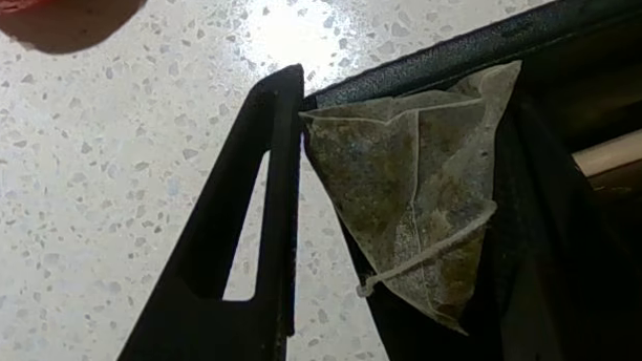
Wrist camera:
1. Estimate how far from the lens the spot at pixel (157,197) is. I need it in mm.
225mm
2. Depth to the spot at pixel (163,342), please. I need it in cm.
7.7cm
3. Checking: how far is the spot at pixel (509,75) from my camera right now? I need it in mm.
110mm
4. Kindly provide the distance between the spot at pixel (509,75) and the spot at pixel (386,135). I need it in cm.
2.3cm
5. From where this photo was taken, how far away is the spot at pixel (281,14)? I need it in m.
0.215m
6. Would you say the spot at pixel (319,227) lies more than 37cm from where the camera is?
No
